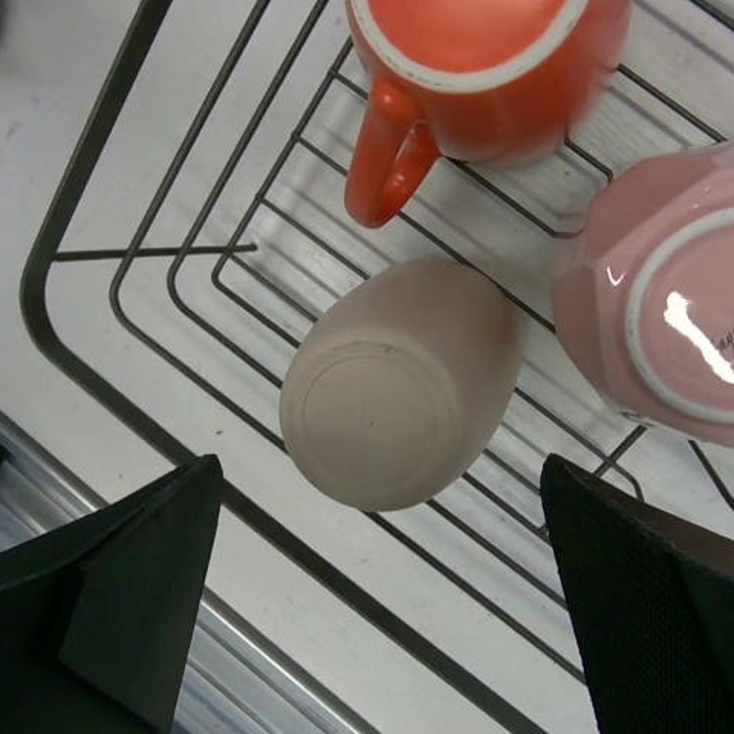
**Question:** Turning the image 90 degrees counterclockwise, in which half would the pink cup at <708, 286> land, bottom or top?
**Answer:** Top

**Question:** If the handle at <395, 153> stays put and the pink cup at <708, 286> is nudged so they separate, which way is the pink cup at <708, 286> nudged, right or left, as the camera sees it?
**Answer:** Right

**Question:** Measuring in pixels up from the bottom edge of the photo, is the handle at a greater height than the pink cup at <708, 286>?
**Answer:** Yes

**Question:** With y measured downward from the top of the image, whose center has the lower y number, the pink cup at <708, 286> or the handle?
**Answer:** The handle

